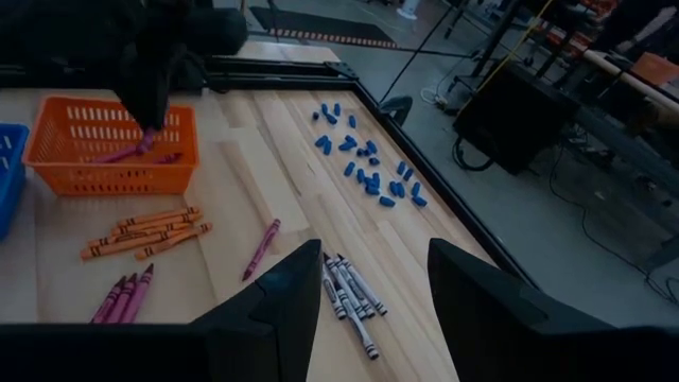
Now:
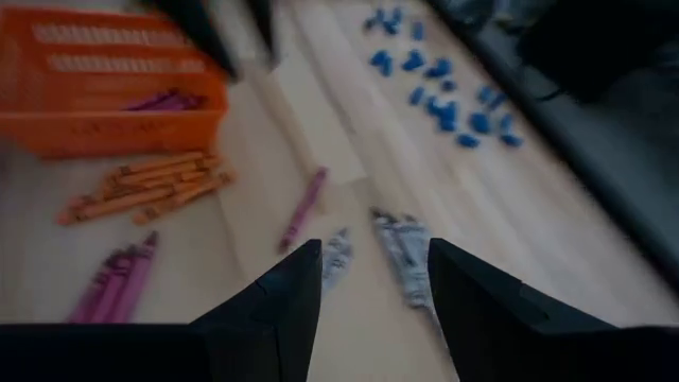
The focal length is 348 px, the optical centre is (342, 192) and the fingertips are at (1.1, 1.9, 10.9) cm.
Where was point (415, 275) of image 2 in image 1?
[342, 295]
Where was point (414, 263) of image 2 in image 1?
[342, 287]
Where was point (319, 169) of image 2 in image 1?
[274, 220]
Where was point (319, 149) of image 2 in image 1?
[274, 206]
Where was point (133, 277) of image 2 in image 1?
[135, 296]
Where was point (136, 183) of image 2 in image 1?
[139, 230]
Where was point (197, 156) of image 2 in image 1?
[184, 212]
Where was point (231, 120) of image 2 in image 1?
[204, 177]
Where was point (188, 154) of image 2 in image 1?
[173, 204]
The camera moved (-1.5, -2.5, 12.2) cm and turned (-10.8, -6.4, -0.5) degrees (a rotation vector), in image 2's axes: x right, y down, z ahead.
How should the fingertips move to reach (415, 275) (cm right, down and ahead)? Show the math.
Match in image 1: (342, 295)
Lens distortion: small
Corrected for the turn = (342, 295) rotated by (10.8, 6.4, 0.5) degrees = (380, 227)
Shift in y = 227 - 275 = -48 px
Pixels from centre = 227 - 192 = 35 px
Depth = (focal length * move down - pixels from centre * move ahead) / shift = (348 * (-2.5) - 35 * 12.2) / (-48) = (-870 - 427) / (-48) = -1297 / (-48) = 27.0 cm
Right of the camera = (x - centre x) * depth / focal length = (415 - 342) * 27.0 / 348 = 5.7 cm
Down from the camera = (y - centre y) * depth / focal length = (275 - 192) * 27.0 / 348 = 6.4 cm
Offset = (right, down, depth) - fingertips = (5.7, 6.4, 27.0) - (1.1, 1.9, 10.9) = (4.6, 4.5, 16.1) cm
Between the fingers? no
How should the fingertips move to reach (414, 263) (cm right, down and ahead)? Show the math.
Match in image 1: (342, 287)
Lens distortion: small
Corrected for the turn = (342, 287) rotated by (10.8, 6.4, 0.5) degrees = (380, 220)
Shift in y = 220 - 263 = -43 px
Pixels from centre = 220 - 192 = 28 px
Depth = (focal length * move down - pixels from centre * move ahead) / shift = (348 * (-2.5) - 28 * 12.2) / (-43) = (-870 - 341.6) / (-43) = -1211.6 / (-43) = 28.2 cm
Right of the camera = (x - centre x) * depth / focal length = (414 - 342) * 28.2 / 348 = 5.8 cm
Down from the camera = (y - centre y) * depth / focal length = (263 - 192) * 28.2 / 348 = 5.8 cm
Offset = (right, down, depth) - fingertips = (5.8, 5.8, 28.2) - (1.1, 1.9, 10.9) = (4.7, 3.9, 17.3) cm
Between the fingers? no
